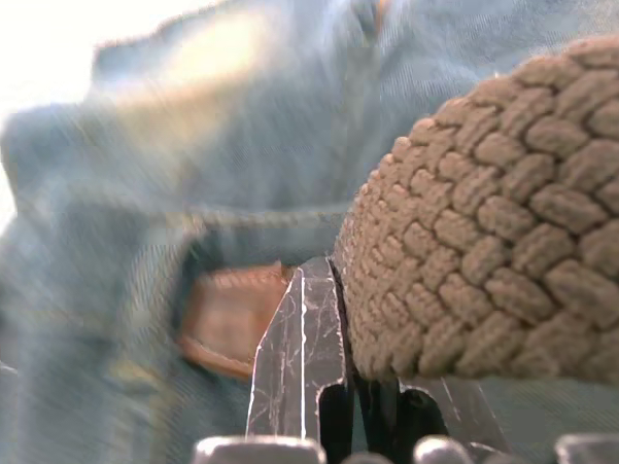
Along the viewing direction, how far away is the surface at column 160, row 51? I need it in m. 0.301 m.
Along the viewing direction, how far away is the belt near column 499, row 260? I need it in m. 0.054 m.
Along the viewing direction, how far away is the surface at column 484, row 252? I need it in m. 0.055 m.
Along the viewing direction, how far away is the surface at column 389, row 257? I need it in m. 0.063 m.
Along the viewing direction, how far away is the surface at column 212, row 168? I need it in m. 0.189 m.
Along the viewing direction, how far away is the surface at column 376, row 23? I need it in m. 0.201 m.
